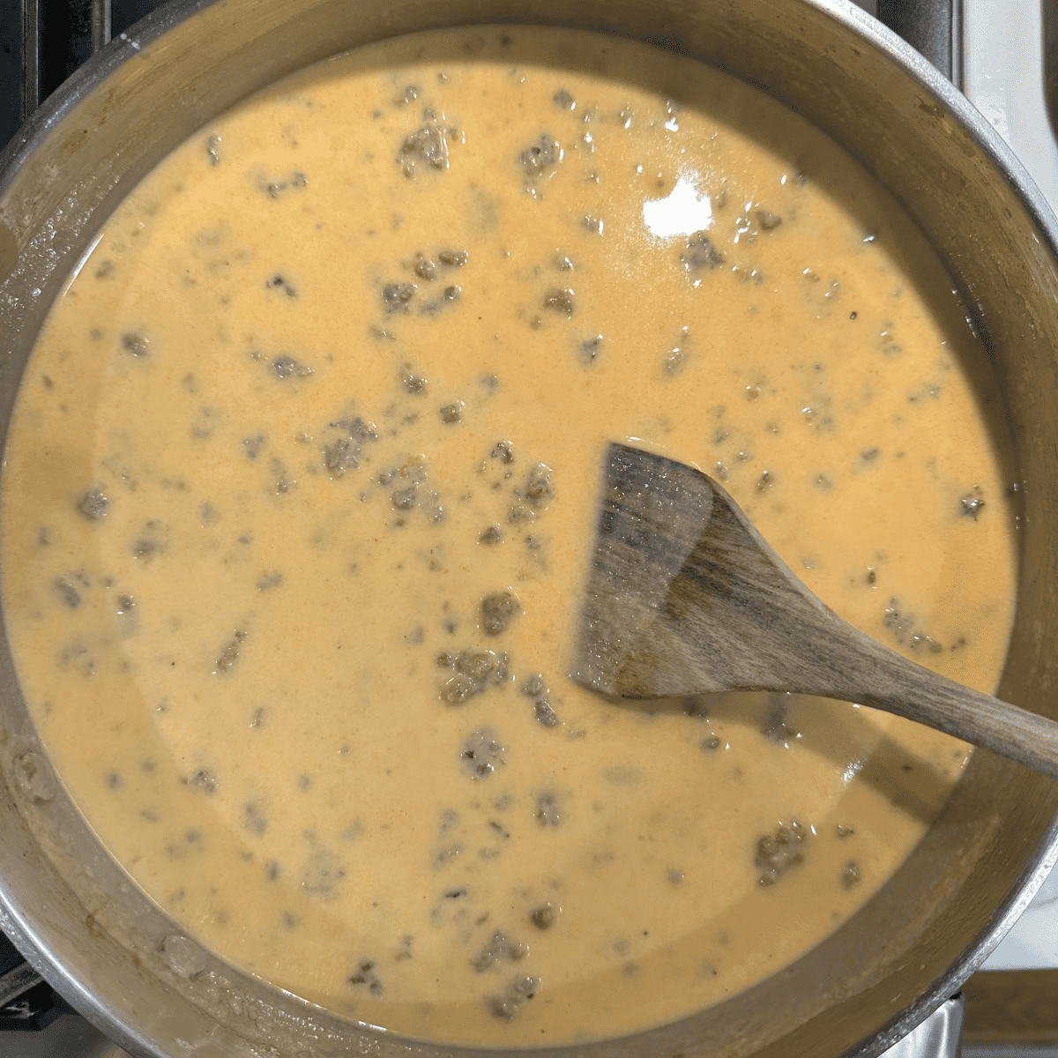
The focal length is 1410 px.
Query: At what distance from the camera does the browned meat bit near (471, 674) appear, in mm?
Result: It's roughly 378 millimetres from the lens.
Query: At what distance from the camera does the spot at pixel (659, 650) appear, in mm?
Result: It's roughly 367 millimetres from the lens.
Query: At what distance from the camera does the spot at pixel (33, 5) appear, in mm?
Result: It's roughly 364 millimetres from the lens.
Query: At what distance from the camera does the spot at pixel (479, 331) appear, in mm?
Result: It's roughly 381 millimetres from the lens.
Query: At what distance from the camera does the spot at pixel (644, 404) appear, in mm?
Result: It's roughly 382 millimetres from the lens.
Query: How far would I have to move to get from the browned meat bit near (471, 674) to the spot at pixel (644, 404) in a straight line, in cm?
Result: Close to 9 centimetres.
